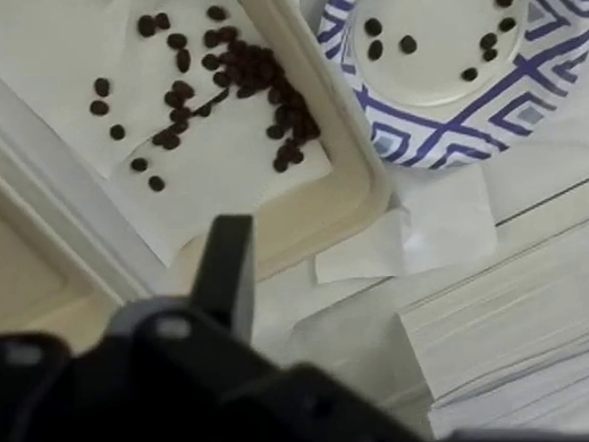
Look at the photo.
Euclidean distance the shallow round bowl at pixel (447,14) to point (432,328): 212 mm
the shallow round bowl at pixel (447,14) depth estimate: 451 mm
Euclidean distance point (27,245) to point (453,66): 264 mm
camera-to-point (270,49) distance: 435 mm
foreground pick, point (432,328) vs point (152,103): Point (152,103)
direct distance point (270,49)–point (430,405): 254 mm
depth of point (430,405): 540 mm
